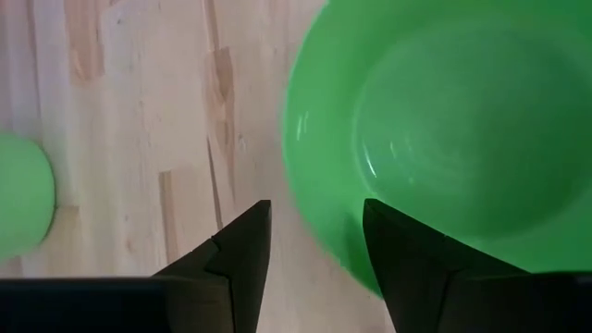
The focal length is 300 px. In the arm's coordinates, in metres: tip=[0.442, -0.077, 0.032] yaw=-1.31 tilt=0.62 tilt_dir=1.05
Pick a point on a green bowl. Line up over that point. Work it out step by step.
Green bowl: at (28, 197)
Spot straight below the gripper: (341, 211)
Error right in the image ~ -0.231 m
Error up in the image ~ 0.000 m
Image right, in the arm's axes = (cos(yaw), sin(yaw)) = (cos(-1.31), sin(-1.31)) = (0.258, -0.966)
Image up, in the arm's axes = (-sin(yaw), cos(yaw)) = (0.966, 0.258)
Move = error right * image right + error up * image up = -0.231 * (0.258, -0.966) + 0.000 * (0.966, 0.258) = (-0.060, 0.223) m
New position = tip + move = (0.442, -0.077) + (-0.060, 0.223) = (0.382, 0.146) m
Length of the move = sqrt((-0.060)**2 + 0.223**2) = 0.231 m
Lined up before moving (within 0.02 m)? 0.231 >= 0.02, so no
